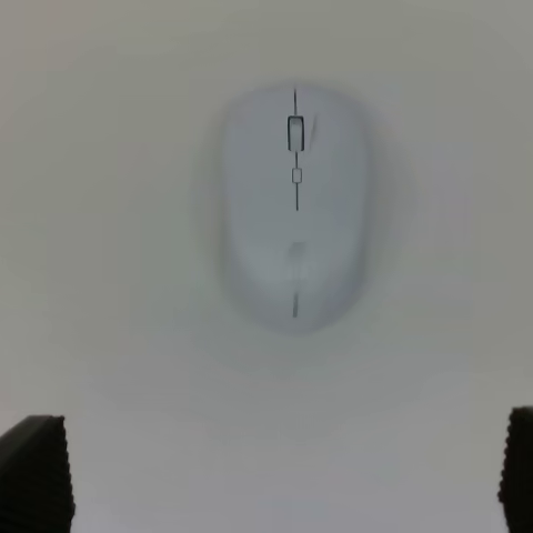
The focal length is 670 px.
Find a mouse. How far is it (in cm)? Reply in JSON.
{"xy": [293, 207], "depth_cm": 27.8}
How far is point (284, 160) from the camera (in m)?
0.279
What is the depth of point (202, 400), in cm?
27.8
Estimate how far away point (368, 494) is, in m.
0.281
